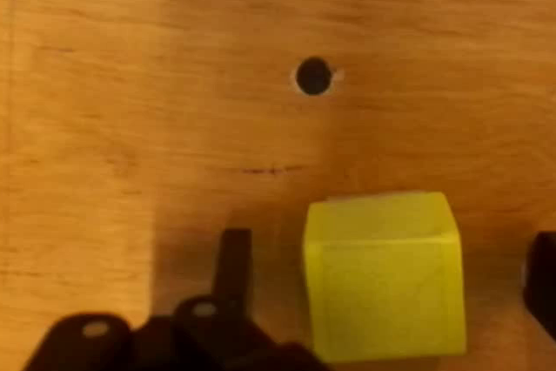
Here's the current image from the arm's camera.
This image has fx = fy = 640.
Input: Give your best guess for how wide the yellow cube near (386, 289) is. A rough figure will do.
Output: Best guess: 4 centimetres.
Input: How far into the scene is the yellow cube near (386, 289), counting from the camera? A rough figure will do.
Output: I'd estimate 15 centimetres.
